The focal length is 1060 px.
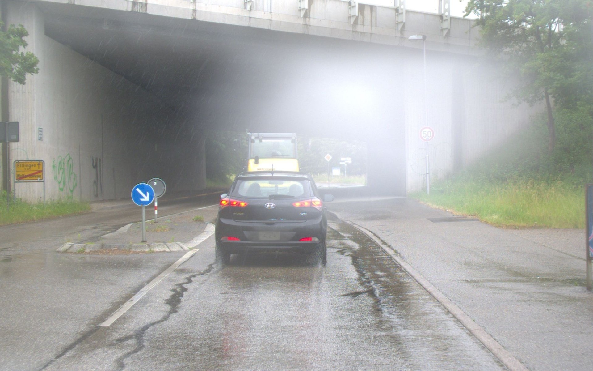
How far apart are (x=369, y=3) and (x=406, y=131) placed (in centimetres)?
1007

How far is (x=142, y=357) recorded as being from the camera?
19001mm

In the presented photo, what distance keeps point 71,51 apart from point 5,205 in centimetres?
1014

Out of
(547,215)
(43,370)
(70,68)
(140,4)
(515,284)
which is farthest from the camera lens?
(70,68)

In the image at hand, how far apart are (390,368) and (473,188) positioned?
3162 centimetres

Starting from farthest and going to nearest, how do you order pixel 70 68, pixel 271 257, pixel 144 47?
1. pixel 144 47
2. pixel 70 68
3. pixel 271 257

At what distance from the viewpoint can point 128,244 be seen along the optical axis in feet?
62.2

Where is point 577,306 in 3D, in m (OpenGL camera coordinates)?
(3.12, -1.36, -11.68)

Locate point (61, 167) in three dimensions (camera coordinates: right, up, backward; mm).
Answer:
(-7671, 476, -34801)

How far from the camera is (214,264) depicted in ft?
53.7

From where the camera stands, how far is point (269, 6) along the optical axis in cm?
4238

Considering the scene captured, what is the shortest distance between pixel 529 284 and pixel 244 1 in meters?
30.6

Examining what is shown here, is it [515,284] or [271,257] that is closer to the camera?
[515,284]

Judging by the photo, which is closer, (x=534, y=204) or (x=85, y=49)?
(x=534, y=204)

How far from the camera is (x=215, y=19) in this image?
41213 mm

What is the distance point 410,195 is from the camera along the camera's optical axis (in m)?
47.5

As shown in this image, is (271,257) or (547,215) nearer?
(271,257)

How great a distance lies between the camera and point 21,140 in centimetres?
3437

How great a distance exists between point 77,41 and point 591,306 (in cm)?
3495

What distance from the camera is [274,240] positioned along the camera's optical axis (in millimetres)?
15599

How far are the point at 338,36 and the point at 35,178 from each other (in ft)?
50.5

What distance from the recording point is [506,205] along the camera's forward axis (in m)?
31.2

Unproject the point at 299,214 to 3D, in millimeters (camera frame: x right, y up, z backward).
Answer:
(74, -475, -15638)
